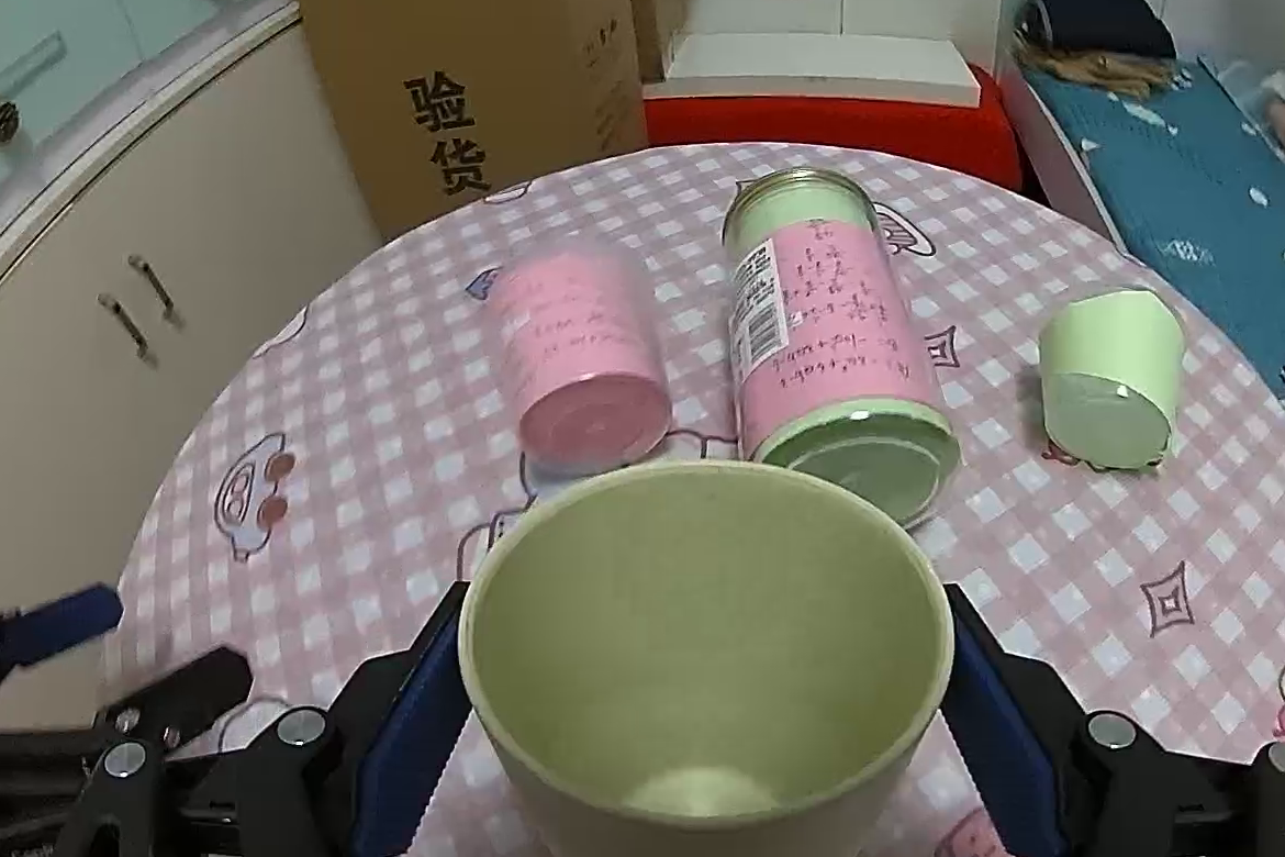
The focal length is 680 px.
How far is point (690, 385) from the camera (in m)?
0.277
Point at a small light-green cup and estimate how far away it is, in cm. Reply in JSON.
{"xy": [1113, 385], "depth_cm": 20.0}
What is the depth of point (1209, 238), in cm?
75.7
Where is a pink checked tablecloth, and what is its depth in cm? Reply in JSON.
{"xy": [1085, 582], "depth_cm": 20.2}
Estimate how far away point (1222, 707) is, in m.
0.163
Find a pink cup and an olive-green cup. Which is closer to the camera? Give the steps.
Pink cup: at (579, 374), depth ≈ 21.3 cm
Olive-green cup: at (701, 725), depth ≈ 13.7 cm
Depths: 13.7 < 21.3
Answer: olive-green cup
